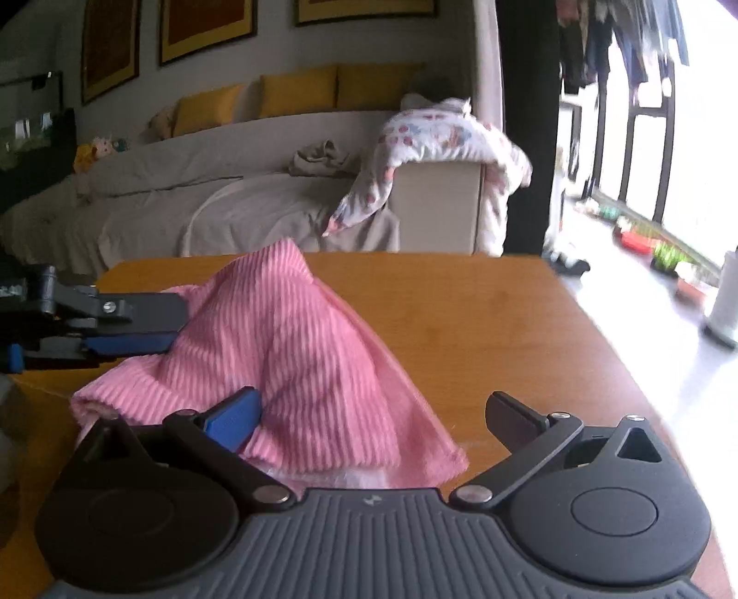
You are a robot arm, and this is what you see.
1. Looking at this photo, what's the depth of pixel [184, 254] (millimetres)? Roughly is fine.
957
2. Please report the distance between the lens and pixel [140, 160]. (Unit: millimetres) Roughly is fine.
1514
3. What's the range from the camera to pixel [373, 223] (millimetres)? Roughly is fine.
852
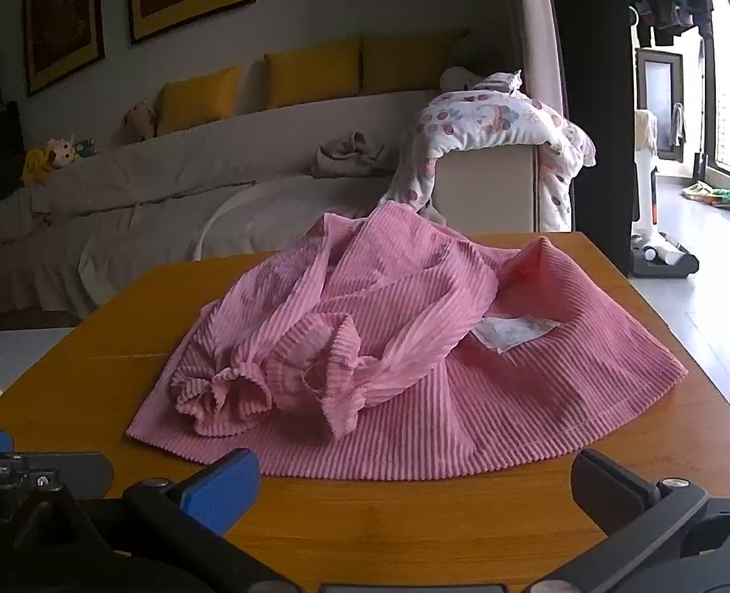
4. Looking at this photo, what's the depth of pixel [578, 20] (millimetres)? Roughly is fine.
1165
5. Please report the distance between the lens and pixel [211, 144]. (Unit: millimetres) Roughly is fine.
1830
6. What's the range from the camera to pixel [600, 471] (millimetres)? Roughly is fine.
99
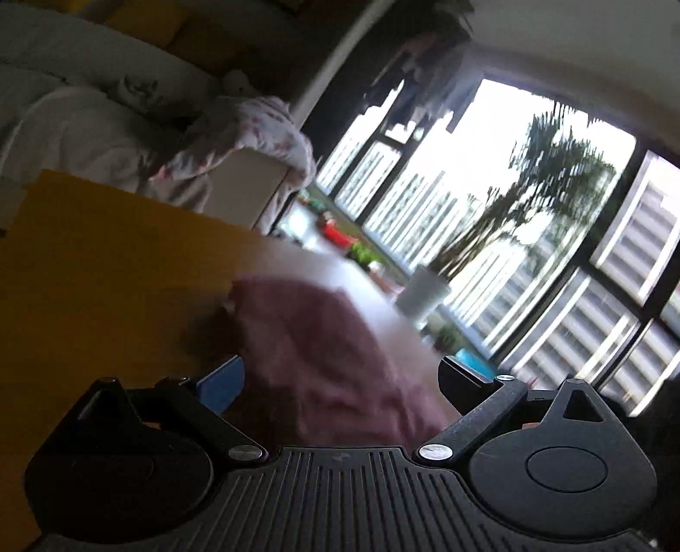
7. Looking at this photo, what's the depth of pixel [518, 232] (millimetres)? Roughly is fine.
2040
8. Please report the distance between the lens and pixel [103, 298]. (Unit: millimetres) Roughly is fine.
198
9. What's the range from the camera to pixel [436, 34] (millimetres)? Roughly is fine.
1768
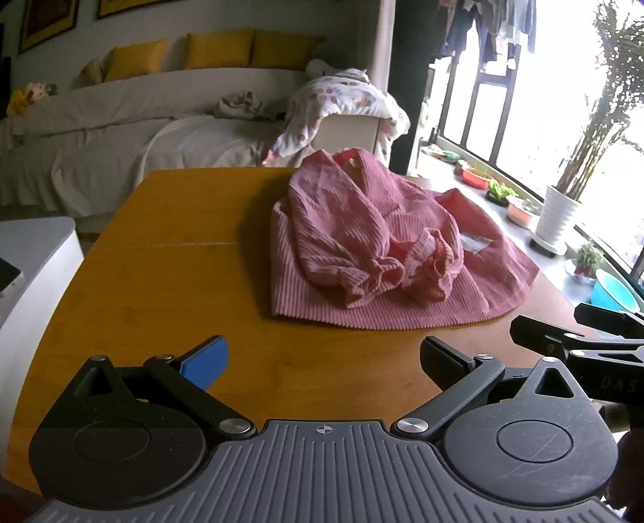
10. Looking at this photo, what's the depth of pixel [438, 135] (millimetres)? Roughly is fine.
3676
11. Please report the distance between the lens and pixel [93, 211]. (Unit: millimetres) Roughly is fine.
974
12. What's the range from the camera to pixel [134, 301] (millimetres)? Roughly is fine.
228
